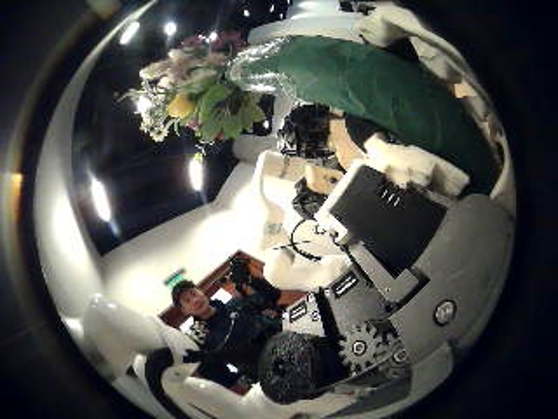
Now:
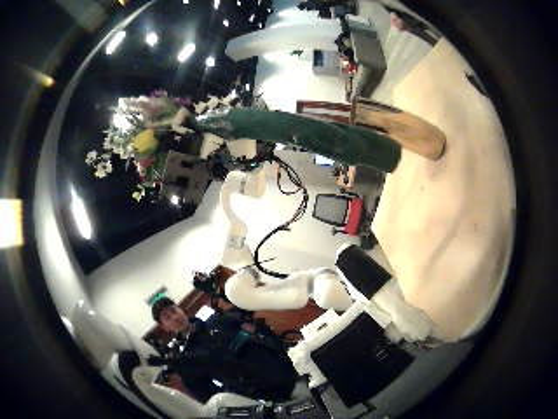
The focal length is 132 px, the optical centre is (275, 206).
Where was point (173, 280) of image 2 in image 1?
[192, 263]
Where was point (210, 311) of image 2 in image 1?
[228, 295]
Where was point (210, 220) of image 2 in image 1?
[230, 207]
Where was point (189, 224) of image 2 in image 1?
[208, 210]
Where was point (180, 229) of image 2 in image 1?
[198, 215]
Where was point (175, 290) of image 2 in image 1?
[193, 273]
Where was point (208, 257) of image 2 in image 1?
[227, 242]
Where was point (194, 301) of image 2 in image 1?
[211, 284]
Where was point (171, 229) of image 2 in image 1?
[190, 214]
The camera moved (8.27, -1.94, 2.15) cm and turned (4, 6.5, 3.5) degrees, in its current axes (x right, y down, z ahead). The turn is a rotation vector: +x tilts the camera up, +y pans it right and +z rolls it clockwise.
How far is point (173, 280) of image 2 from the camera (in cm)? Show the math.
In image 1: (192, 263)
Lens distortion: too large to triangulate
Estimated depth ≈ 113.2 cm
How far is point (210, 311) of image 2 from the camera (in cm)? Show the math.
In image 1: (228, 295)
Lens distortion: too large to triangulate
Estimated depth ≈ 106.2 cm
